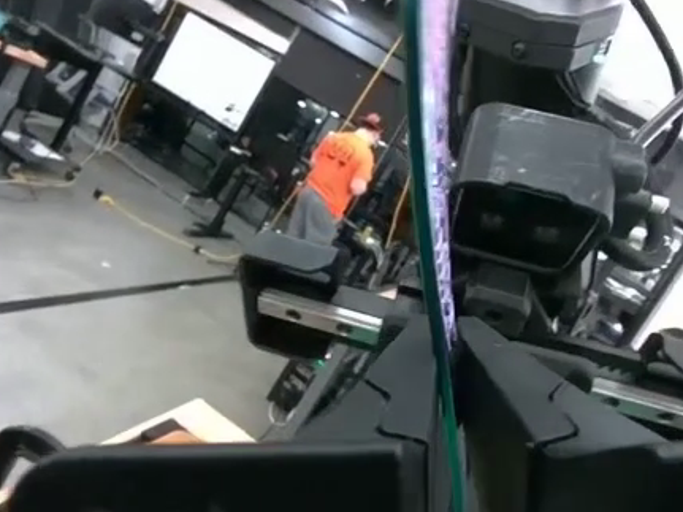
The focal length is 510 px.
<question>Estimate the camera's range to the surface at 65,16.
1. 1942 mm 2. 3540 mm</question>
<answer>2. 3540 mm</answer>
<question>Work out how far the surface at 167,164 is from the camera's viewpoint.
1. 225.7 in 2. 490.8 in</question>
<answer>1. 225.7 in</answer>
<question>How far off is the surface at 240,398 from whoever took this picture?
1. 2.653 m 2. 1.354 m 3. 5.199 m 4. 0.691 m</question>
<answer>1. 2.653 m</answer>
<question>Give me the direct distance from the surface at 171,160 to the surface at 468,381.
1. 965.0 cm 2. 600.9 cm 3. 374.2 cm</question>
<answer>2. 600.9 cm</answer>
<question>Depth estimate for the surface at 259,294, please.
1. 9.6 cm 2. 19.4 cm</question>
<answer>2. 19.4 cm</answer>
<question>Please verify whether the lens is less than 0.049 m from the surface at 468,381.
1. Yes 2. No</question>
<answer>2. No</answer>
